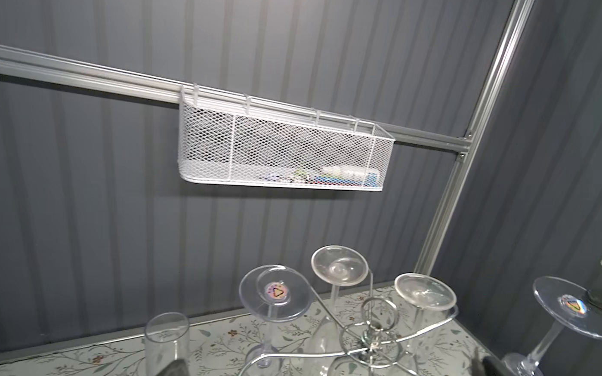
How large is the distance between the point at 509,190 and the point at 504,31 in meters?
0.399

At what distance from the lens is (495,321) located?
2.442 feet

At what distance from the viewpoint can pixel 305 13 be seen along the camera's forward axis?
552mm

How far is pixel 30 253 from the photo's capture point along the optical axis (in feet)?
1.746

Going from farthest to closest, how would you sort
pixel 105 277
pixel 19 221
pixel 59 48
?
pixel 105 277 > pixel 19 221 > pixel 59 48

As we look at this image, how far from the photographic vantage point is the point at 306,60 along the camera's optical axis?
583mm

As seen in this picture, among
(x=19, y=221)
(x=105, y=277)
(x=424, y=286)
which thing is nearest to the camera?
(x=424, y=286)

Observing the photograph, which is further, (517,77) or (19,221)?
(517,77)

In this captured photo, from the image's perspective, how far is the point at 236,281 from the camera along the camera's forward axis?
714 mm

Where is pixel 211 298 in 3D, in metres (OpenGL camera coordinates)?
(-0.210, -0.249, -0.705)

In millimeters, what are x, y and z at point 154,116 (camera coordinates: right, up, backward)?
(-242, 110, -526)

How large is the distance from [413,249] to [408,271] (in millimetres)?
90

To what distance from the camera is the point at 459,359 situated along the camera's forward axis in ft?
2.162

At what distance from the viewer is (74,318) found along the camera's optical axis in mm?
600

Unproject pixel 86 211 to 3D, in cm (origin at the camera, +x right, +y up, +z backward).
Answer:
(-36.5, -4.0, -54.1)

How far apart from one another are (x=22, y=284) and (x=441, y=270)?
1.034 metres

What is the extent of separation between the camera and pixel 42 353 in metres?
0.558

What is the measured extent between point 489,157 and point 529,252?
26.6 centimetres

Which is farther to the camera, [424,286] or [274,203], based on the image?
[274,203]

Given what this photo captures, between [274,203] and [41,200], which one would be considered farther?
[274,203]

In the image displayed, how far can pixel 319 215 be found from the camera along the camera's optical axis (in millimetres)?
735

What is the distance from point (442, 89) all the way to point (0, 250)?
942mm

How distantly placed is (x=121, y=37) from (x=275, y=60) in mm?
235
